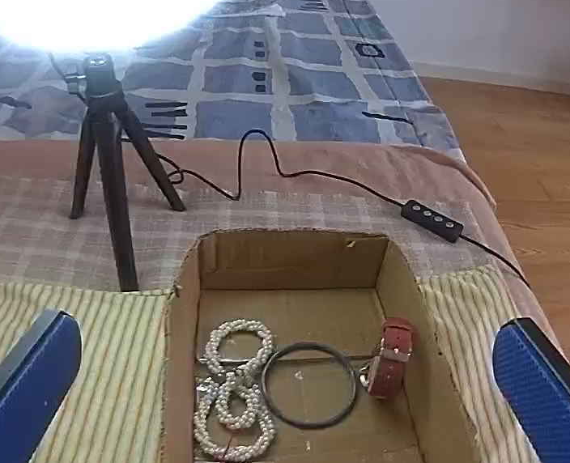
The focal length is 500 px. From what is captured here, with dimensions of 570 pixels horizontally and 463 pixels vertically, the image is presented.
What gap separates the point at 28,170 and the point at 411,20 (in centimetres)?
143.5

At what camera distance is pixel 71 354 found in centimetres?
10.3

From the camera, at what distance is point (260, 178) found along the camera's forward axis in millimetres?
569

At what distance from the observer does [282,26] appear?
41.78 inches

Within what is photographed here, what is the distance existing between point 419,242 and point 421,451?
0.238 m

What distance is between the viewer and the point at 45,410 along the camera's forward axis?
0.090 metres

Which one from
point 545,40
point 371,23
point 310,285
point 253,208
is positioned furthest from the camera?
point 545,40

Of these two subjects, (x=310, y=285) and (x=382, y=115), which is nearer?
(x=310, y=285)

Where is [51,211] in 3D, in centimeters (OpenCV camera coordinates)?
(-24.9, -1.6, 49.2)

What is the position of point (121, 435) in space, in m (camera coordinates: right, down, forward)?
(-0.113, 0.146, 0.316)

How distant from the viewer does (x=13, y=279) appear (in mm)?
414

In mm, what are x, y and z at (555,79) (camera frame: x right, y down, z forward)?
(1077, -572, 1700)

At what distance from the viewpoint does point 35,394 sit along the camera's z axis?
3.41 inches

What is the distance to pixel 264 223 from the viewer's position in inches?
19.87

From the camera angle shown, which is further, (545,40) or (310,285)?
(545,40)

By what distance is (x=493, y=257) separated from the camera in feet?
1.589

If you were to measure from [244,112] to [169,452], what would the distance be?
21.74 inches

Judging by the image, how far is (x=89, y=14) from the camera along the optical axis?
0.305 metres

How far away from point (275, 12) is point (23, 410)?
1.202m

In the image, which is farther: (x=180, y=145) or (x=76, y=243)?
(x=180, y=145)

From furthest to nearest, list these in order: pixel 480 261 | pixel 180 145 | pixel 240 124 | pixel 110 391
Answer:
pixel 240 124 > pixel 180 145 > pixel 480 261 > pixel 110 391

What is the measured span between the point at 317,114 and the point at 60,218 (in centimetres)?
40.9

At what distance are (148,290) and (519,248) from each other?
2.817 ft
